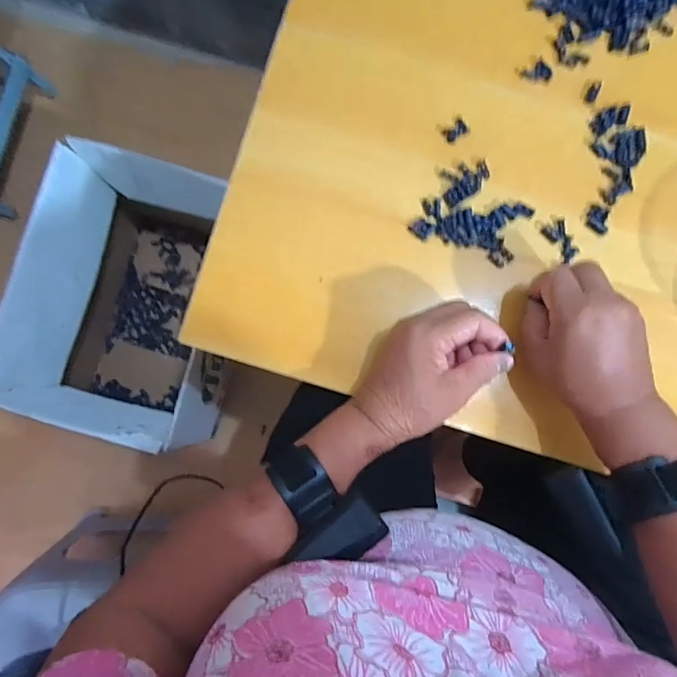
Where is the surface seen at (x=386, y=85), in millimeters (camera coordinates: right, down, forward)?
(42, -221, 423)

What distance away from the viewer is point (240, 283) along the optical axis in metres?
0.397

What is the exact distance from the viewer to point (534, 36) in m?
0.435

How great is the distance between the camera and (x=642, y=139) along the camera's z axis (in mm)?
416

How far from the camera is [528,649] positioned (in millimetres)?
234

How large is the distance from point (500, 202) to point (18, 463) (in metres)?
0.969

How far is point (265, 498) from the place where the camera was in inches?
11.89

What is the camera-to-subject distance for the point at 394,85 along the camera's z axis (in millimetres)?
424

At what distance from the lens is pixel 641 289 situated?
0.410 m

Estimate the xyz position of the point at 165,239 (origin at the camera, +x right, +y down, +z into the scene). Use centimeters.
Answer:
(-35.0, -19.5, 93.0)

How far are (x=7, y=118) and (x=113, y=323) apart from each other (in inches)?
17.87

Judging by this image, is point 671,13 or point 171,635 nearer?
point 171,635

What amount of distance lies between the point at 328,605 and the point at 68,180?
0.710 m

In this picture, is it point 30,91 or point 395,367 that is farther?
point 30,91

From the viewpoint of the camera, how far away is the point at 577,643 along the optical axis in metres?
0.241

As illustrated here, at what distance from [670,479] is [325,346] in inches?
10.49

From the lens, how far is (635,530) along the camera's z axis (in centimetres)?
31.2

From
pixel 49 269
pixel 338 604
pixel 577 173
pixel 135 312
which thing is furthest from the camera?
pixel 135 312

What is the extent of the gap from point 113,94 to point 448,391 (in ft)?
3.647

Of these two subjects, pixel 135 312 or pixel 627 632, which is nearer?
pixel 627 632

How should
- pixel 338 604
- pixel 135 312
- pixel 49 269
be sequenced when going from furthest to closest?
pixel 135 312 → pixel 49 269 → pixel 338 604

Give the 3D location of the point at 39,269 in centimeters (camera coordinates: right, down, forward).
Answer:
(-43.7, -9.7, 66.6)

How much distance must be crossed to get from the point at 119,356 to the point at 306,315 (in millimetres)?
629
